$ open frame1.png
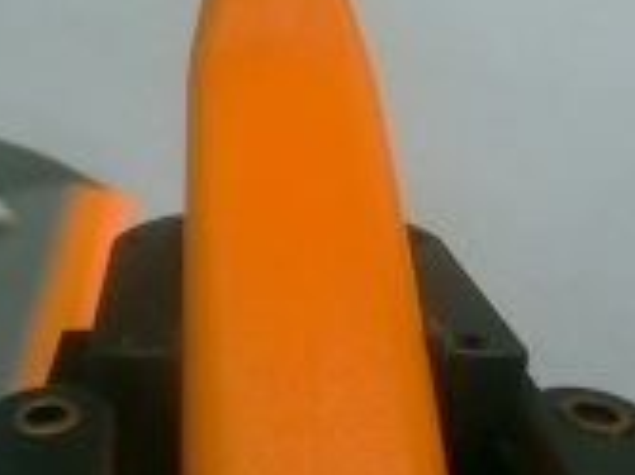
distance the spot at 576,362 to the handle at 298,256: 14.9 centimetres
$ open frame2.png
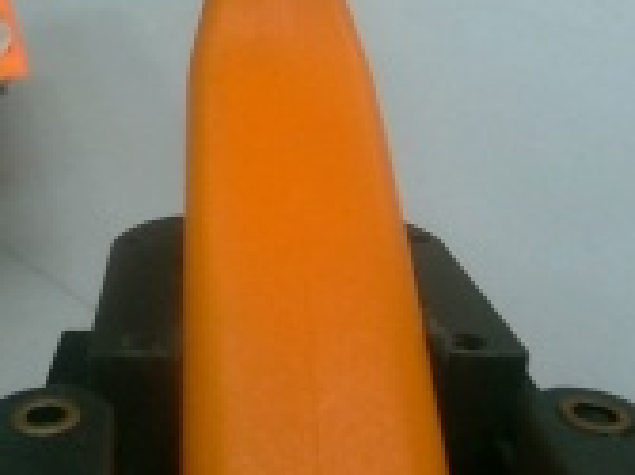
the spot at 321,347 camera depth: 7.6 centimetres
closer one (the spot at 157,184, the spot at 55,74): the spot at 157,184
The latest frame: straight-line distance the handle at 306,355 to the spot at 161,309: 1.8 centimetres
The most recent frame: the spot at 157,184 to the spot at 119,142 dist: 3.6 centimetres
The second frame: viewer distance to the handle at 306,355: 7.5 centimetres
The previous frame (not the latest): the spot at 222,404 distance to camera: 7.3 centimetres
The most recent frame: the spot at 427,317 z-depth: 8.5 centimetres
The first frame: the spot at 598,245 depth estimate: 23.9 centimetres
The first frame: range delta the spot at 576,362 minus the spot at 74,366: 12.9 centimetres
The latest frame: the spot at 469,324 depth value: 8.5 centimetres
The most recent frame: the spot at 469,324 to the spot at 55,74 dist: 33.6 centimetres
